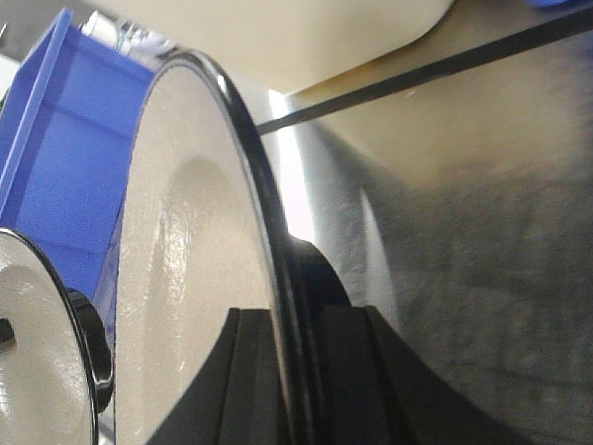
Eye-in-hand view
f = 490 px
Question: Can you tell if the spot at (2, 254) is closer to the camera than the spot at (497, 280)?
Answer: No.

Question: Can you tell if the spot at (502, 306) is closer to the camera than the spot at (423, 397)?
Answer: No.

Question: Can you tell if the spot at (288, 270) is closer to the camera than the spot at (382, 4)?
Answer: Yes.

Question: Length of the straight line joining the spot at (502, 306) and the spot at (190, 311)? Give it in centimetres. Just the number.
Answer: 15.7

